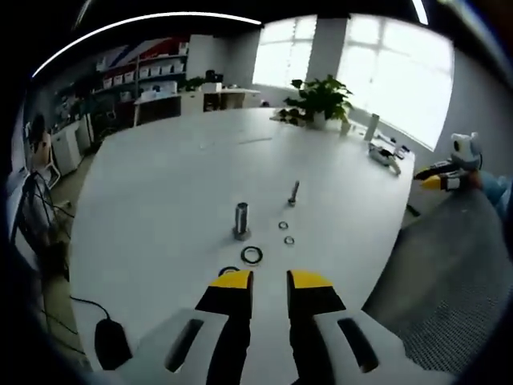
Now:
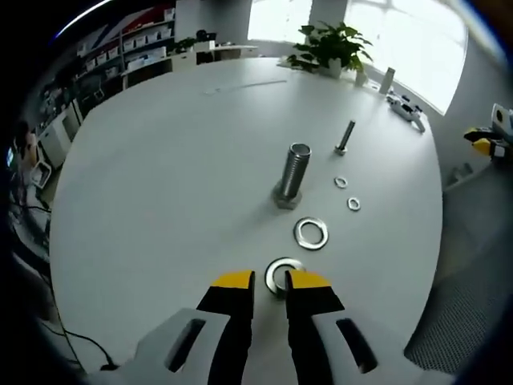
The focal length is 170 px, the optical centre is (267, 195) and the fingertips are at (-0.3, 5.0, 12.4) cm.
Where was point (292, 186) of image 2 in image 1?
[241, 227]
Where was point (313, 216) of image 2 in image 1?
[256, 246]
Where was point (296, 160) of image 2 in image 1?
[240, 213]
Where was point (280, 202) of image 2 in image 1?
[235, 235]
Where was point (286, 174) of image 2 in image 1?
[236, 220]
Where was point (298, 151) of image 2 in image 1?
[241, 207]
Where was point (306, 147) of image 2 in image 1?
[245, 205]
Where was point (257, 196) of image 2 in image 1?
[224, 231]
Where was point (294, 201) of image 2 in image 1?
[245, 236]
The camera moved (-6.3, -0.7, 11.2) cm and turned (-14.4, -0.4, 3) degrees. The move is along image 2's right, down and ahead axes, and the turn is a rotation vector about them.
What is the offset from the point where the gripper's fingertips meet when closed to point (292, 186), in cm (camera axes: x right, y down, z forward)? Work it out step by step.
Same point in image 1: (241, 227)
Lens distortion: small
With the camera's turn undone = (241, 227) rotated by (14.4, 0.4, -3) degrees = (243, 185)
Parallax in x = 243 - 292 = -49 px
Pixels from centre = 243 - 267 = -24 px
Depth = (focal length · move right - pixels from centre · move ahead) / parallax = (170 · (-6.3) - (-24) · 11.2) / (-49) = (-1071 - (-268.8)) / (-49) = -802.2 / (-49) = 16.4 cm
Right of the camera = (x - centre x) · depth / focal length = (292 - 267) · 16.4 / 170 = 2.4 cm
Down from the camera = (y - centre y) · depth / focal length = (186 - 195) · 16.4 / 170 = -0.9 cm
Offset = (right, down, depth) - fingertips = (2.4, -0.9, 16.4) - (-0.3, 5.0, 12.4) = (2.7, -5.9, 4.0) cm
Is that point where the fingertips would close? no
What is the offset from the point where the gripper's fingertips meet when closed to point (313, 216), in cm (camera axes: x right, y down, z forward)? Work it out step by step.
Same point in image 1: (256, 246)
Lens distortion: small
With the camera's turn undone = (256, 246) rotated by (14.4, 0.4, -3) degrees = (259, 202)
Parallax in x = 259 - 313 = -54 px
Pixels from centre = 259 - 267 = -8 px
Depth = (focal length · move right - pixels from centre · move ahead) / parallax = (170 · (-6.3) - (-8) · 11.2) / (-54) = (-1071 - (-89.6)) / (-54) = -981.4 / (-54) = 18.2 cm
Right of the camera ≈ 5.1 cm
Down from the camera ≈ 2.3 cm
Offset = (right, down, depth) - fingertips = (5.1, 2.3, 18.2) - (-0.3, 5.0, 12.4) = (5.4, -2.7, 5.8) cm
Is that point where the fingertips would close? no
